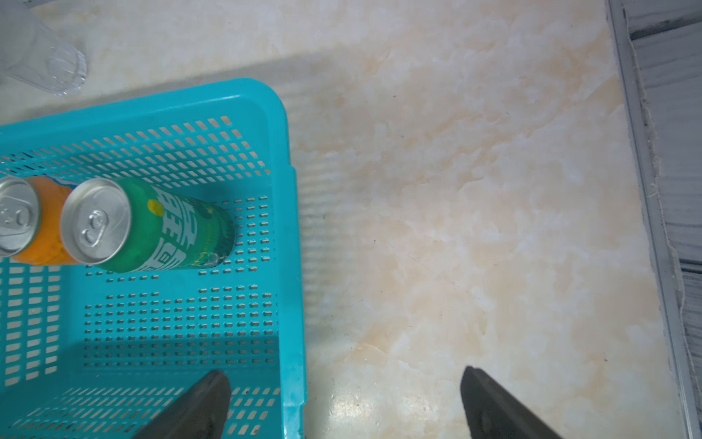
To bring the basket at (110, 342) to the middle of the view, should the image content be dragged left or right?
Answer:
right
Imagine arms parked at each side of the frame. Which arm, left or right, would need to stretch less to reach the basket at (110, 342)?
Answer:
left
